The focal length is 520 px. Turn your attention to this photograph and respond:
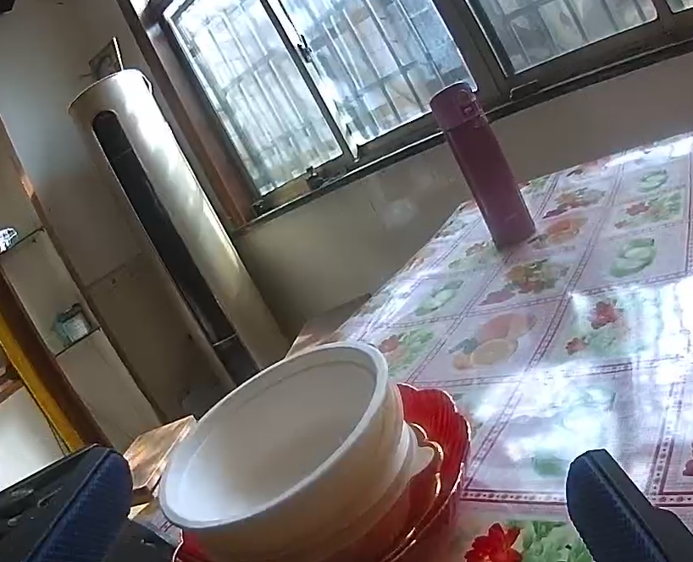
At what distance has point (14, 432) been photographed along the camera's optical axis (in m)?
1.750

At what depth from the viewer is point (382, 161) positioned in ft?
5.974

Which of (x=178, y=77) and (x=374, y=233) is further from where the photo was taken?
(x=178, y=77)

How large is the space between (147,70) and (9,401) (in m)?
1.611

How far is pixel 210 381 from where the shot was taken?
94.37 inches

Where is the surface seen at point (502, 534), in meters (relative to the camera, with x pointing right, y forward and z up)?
(0.083, 0.245, -0.134)

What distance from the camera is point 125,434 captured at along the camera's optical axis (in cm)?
202.7

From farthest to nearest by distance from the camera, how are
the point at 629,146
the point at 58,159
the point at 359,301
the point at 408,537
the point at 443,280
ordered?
the point at 58,159, the point at 359,301, the point at 629,146, the point at 443,280, the point at 408,537

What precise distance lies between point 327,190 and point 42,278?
123.7 cm

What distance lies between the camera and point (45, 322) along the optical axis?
1.903 meters

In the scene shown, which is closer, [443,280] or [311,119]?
[443,280]

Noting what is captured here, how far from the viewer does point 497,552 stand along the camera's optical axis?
235mm

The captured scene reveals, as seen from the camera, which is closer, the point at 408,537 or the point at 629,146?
the point at 408,537

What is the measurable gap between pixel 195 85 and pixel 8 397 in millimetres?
1640

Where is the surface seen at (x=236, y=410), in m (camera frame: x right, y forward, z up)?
(-0.073, 0.336, -0.086)

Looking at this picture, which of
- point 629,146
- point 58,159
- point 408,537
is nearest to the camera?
point 408,537

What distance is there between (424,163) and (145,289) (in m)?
1.377

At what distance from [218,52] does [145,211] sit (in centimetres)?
81.9

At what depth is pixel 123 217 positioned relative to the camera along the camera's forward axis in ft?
7.415

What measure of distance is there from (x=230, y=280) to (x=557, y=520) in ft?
6.605

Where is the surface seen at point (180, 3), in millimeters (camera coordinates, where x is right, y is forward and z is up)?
(-771, 2111, 1304)

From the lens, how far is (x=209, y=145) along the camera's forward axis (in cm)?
230.1

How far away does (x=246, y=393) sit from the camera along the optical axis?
341 mm
